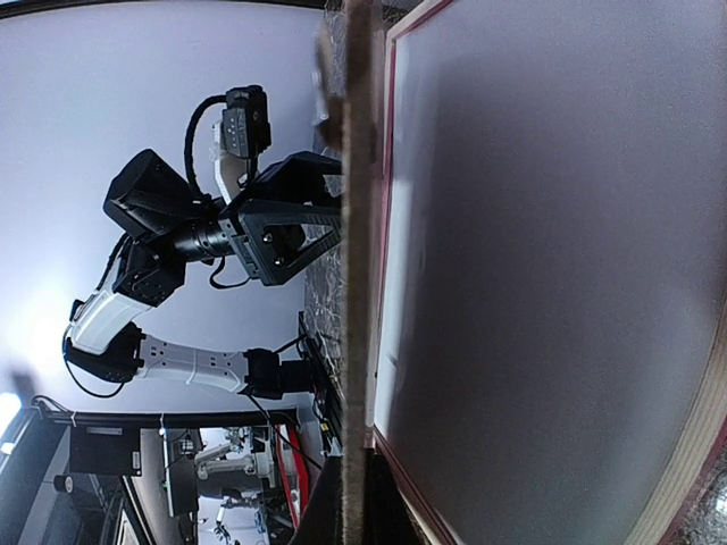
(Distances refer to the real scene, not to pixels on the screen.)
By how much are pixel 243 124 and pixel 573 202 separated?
22.8cm

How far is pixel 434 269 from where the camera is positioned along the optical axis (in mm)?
313

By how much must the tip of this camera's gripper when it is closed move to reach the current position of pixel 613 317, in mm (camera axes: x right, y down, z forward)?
(118, -32, 56)

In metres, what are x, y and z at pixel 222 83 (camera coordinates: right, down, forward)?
(-0.276, -0.400, 0.723)

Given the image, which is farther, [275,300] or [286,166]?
[275,300]

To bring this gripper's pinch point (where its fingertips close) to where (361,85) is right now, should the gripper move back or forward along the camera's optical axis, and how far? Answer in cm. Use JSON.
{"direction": "back", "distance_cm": 3.4}

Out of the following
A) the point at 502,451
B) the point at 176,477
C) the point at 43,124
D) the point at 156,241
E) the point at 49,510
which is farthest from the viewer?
the point at 49,510

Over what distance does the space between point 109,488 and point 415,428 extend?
203.18 inches

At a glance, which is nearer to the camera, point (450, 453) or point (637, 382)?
point (637, 382)

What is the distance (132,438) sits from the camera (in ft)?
3.110

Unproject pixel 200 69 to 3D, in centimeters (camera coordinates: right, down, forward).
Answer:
(-32.3, -43.0, 70.3)

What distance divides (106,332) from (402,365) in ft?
1.239

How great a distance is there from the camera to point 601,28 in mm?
137

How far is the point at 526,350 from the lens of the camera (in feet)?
0.680

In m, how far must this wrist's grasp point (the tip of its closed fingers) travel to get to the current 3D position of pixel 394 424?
0.315

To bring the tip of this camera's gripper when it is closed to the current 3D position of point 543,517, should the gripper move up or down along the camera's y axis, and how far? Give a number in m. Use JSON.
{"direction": "down", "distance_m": 0.090}

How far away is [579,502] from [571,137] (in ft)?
0.619

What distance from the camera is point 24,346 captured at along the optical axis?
0.711m

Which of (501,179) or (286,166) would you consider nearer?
(501,179)

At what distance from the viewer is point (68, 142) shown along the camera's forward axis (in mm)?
650

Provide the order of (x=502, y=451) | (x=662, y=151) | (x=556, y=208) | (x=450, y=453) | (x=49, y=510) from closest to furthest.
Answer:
1. (x=662, y=151)
2. (x=556, y=208)
3. (x=502, y=451)
4. (x=450, y=453)
5. (x=49, y=510)

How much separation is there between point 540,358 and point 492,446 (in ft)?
0.256

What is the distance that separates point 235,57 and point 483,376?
78.4 centimetres

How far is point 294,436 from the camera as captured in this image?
97.0 centimetres

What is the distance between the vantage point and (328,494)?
0.239 feet

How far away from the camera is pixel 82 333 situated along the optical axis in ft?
1.419

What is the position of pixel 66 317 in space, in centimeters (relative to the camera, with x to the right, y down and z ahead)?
(-67.0, 10.3, 73.6)
